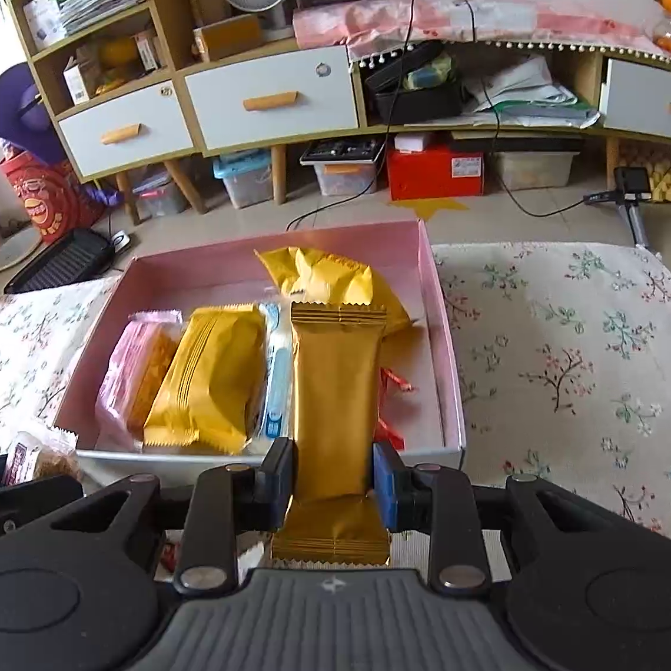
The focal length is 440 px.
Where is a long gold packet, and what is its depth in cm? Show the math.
Position in the image: (216, 371)
Edges: (169, 367), (256, 388)
Apparent span = sqrt((256 - 169)^2 + (388 - 367)^2) = 89 px
Real span: about 5.7 cm
Distance from the camera = focal length * real span / apparent span = 440 * 5.7 / 89 = 28.2 cm
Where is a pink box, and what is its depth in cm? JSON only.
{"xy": [222, 272], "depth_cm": 36.6}
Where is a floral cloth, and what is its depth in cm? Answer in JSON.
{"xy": [595, 379], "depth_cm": 25.9}
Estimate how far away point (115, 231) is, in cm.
117.4
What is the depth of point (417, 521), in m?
0.096
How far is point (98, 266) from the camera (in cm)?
105.7
